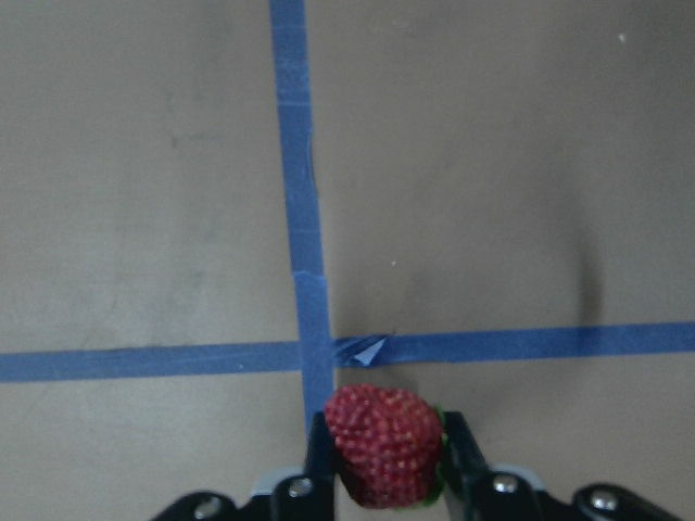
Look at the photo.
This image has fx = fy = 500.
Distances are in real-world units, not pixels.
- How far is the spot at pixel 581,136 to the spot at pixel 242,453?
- 147 mm.
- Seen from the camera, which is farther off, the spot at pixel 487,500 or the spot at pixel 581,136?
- The spot at pixel 581,136.
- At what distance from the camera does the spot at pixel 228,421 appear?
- 167 mm.
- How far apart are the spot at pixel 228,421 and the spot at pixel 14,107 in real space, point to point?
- 118 mm.
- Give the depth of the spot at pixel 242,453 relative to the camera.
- 169 mm.
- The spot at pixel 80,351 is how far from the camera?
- 164 mm.
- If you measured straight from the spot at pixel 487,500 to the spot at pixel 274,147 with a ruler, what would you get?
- 110 mm.
